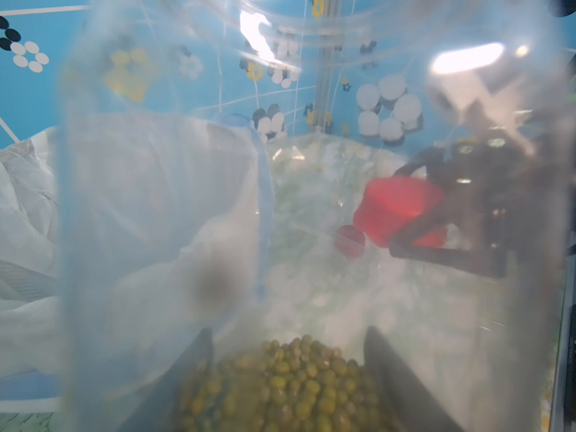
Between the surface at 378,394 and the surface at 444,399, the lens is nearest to the surface at 378,394.
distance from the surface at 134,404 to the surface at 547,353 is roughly 53.5 cm
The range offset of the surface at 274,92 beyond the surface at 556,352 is 20.9 cm.
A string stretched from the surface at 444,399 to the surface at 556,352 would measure 26.6 cm.
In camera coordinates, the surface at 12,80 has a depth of 34.3 cm.
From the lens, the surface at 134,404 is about 19.3 cm away.
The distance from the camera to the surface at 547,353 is 37.3 cm.
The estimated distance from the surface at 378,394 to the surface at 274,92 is 62.8 cm.
